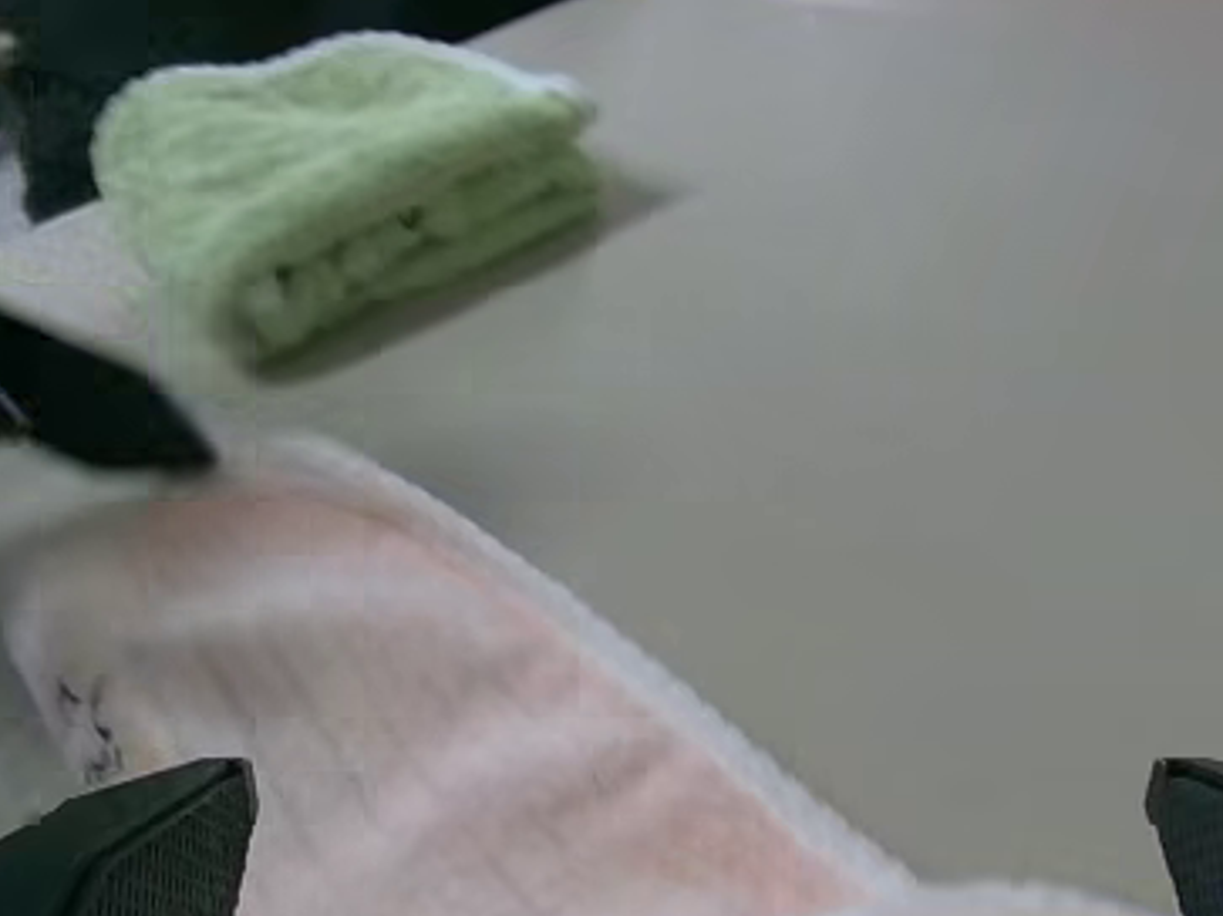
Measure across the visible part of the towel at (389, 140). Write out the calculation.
Real size ~ 14.8 cm
Endpoints: (130, 252), (535, 78)
Apparent size = sqrt((535 - 130)**2 + (252 - 78)**2) = 441 px
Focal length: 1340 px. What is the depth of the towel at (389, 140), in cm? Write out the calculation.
Depth = focal length * real size / apparent size = 1340 * 14.8 / 441 = 45.0 cm
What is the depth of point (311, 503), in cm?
34.9
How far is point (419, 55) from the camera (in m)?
0.495
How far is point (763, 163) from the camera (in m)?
0.470
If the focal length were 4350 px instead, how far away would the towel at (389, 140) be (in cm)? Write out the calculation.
Depth = focal length * real size / apparent size = 4350 * 14.8 / 441 = 146.0 cm
